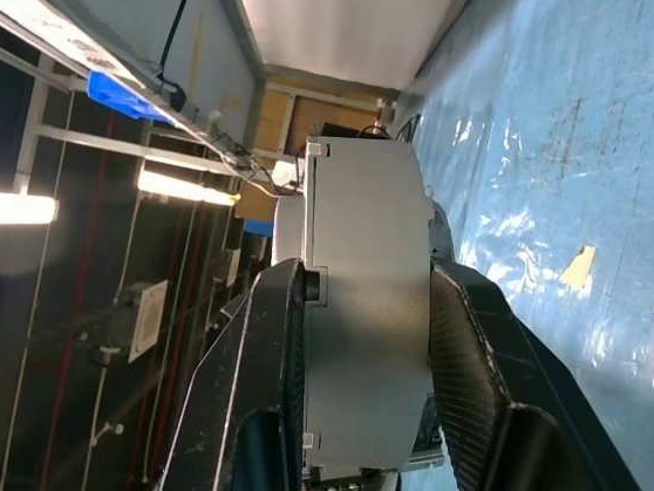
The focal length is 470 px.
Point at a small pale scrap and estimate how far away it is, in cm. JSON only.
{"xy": [578, 270], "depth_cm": 27.1}
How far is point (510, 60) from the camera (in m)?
0.501
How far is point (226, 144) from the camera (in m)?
1.102
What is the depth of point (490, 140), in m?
0.499
